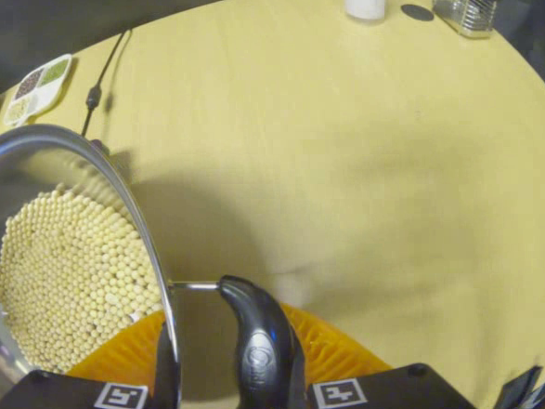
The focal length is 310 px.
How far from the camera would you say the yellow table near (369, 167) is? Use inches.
10.8 inches.
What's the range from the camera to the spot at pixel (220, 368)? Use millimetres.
222 millimetres.
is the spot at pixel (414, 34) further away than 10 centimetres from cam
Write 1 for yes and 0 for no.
1
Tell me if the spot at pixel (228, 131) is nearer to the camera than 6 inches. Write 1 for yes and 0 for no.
0
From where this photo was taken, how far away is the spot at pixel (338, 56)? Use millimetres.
328 millimetres.
